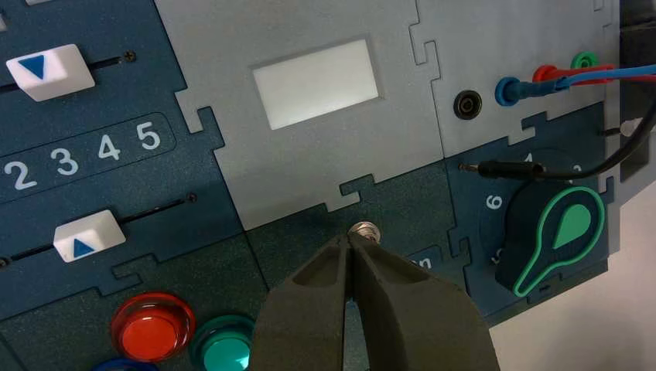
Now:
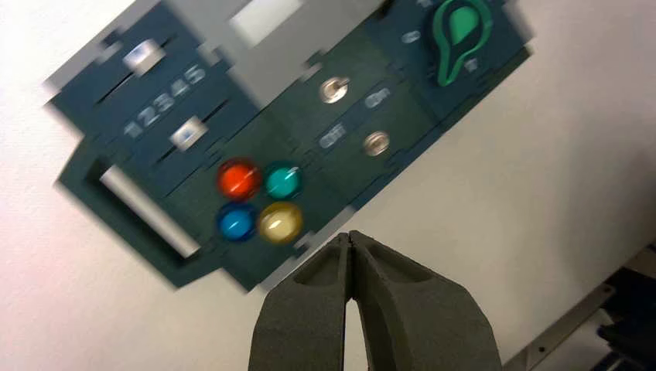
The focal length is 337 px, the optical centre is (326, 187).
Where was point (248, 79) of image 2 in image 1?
[239, 177]
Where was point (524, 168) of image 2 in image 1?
[509, 348]
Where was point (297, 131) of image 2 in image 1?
[282, 280]
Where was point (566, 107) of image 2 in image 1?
[575, 297]
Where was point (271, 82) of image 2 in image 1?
[274, 195]
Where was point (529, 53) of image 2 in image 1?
[606, 269]
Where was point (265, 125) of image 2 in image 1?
[236, 257]
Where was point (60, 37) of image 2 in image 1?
out of view
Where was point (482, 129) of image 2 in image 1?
hidden
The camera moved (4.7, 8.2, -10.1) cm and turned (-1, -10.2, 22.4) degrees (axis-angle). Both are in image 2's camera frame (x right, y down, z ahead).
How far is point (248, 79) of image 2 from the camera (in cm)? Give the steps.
Match in image 1: (239, 177)
Lens distortion: small
Corrected for the turn = (239, 177) rotated by (1, 10.2, -22.4) degrees = (301, 193)
Disparity in y = 193 − 79 = 114 px
Pixels from centre = 193 − 187 = 6 px
Depth = (focal length × move down − pixels from centre × move ahead) / disparity = (337 × 8.2 − 6 × (-10.1)) / 114 = (2763.4 − (-60.6)) / 114 = 2824 / 114 = 24.8 cm
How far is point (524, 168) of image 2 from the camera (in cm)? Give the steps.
Match in image 1: (509, 348)
Lens distortion: small
Corrected for the turn = (509, 348) rotated by (1, 10.2, -22.4) degrees = (649, 258)
Disparity in x = 649 − 524 = 125 px
Pixels from centre = 649 − 326 = 323 px
Depth = (focal length × move right − pixels from centre × move ahead) / disparity = (337 × 4.7 − 323 × (-10.1)) / 125 = (1583.9 − (-3262.3)) / 125 = 4846.2 / 125 = 38.8 cm
